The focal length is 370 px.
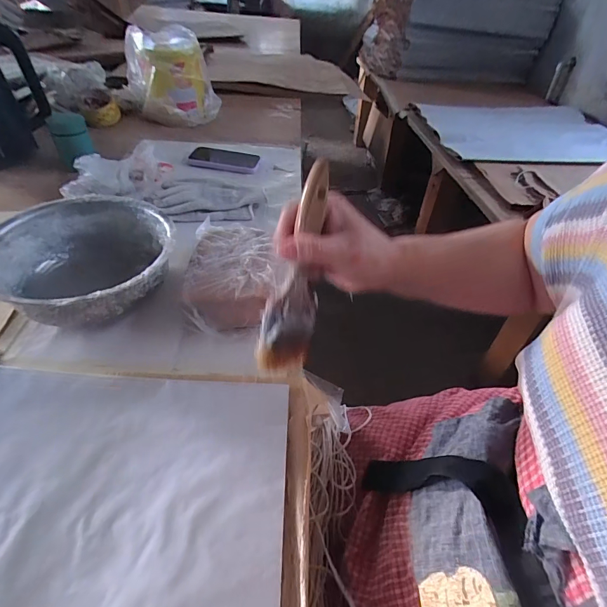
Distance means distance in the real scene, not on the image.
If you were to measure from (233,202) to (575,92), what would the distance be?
167.2 centimetres

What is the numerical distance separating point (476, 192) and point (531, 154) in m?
0.375

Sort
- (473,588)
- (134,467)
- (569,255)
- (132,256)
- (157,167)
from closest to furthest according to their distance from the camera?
(473,588)
(569,255)
(134,467)
(132,256)
(157,167)

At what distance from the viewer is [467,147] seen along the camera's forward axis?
1275mm

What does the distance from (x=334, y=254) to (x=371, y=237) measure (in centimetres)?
4.9

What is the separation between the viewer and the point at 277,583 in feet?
0.908

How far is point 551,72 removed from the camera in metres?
1.593

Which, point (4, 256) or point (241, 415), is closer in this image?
point (241, 415)

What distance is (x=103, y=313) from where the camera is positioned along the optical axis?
0.428m

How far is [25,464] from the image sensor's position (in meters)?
0.328

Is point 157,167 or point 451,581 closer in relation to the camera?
point 451,581

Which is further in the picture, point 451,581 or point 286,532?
point 286,532

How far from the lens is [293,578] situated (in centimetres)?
28.5

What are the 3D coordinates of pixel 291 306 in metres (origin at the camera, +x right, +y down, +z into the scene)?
(-0.010, 0.003, 0.300)

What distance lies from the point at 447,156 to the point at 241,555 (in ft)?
4.236

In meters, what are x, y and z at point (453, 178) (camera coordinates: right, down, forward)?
(0.475, -0.399, 1.177)

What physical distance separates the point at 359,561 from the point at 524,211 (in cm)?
95.1

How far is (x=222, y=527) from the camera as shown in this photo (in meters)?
0.302

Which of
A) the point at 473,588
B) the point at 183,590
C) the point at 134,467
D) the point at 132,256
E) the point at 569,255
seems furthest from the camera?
the point at 132,256

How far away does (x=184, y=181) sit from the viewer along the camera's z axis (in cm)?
67.7

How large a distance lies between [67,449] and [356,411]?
12.83 inches

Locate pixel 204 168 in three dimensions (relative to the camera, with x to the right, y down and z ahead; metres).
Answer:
(-0.208, -0.282, 0.773)

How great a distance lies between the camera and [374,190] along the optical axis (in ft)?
7.095
